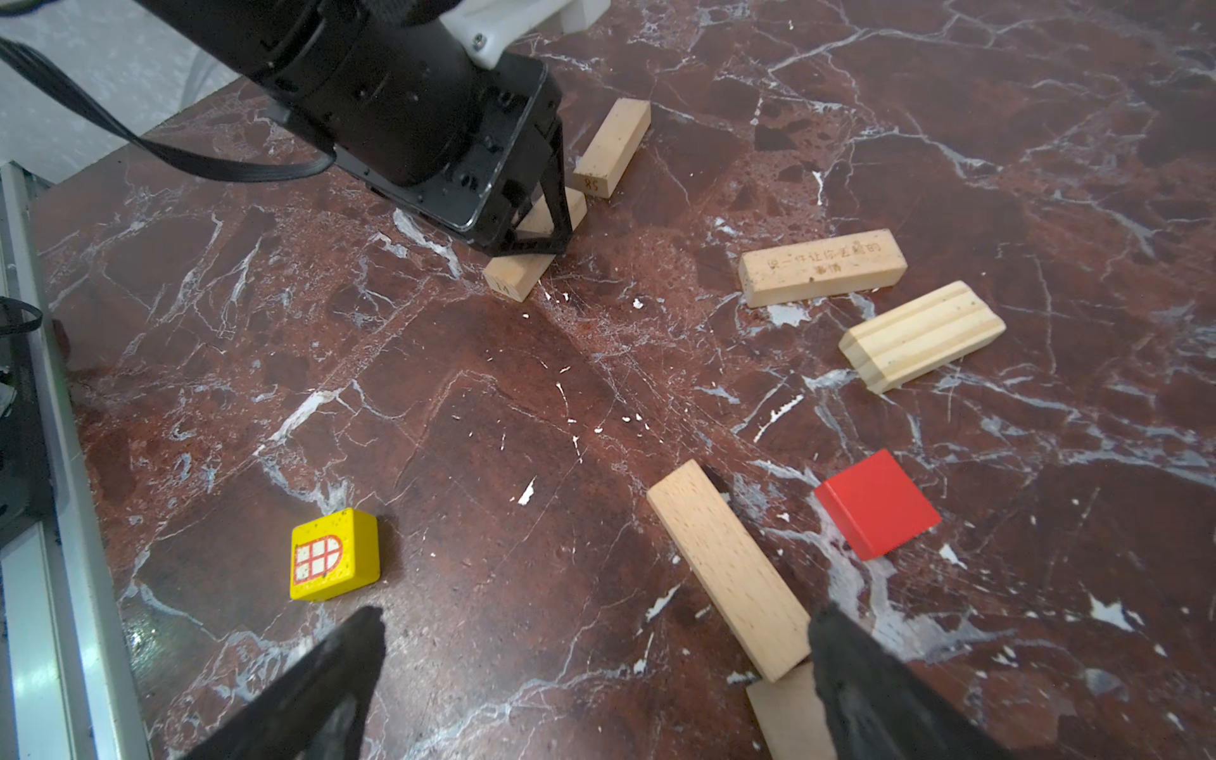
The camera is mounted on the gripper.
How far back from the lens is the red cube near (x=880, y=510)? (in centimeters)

Maybe 16.6 centimeters.

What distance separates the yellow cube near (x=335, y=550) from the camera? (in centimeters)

Somewhere near 18.5 centimeters.

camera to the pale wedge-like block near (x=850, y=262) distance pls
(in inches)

Roughly 8.6 inches from the viewpoint.

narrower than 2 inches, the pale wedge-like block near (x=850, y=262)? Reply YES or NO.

YES.

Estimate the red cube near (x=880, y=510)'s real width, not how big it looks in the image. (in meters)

It measures about 0.033 meters.

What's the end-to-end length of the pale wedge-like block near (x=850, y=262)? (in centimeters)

Estimated 8.0 centimeters.

